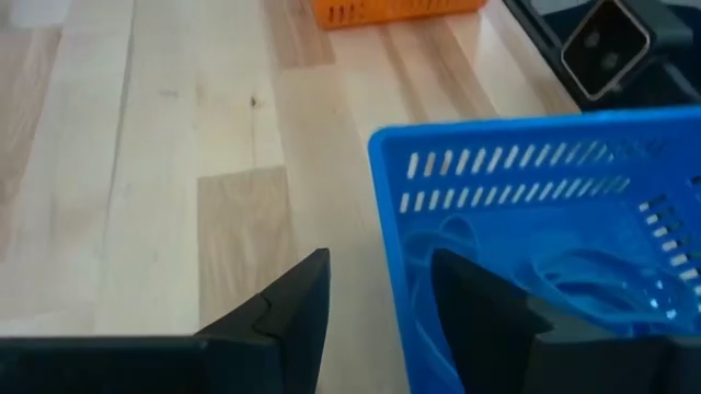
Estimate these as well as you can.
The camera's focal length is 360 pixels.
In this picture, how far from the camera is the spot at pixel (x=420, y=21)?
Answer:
Approximately 25.9 centimeters
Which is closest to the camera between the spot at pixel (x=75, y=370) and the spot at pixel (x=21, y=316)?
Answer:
The spot at pixel (x=75, y=370)
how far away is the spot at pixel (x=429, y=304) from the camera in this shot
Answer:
Approximately 15.7 centimeters
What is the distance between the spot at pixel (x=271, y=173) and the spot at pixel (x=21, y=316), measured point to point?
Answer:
Approximately 12.3 centimeters
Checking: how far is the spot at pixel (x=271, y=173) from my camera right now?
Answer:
Approximately 18.9 centimeters
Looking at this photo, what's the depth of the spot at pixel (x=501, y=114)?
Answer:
Approximately 21.7 centimeters
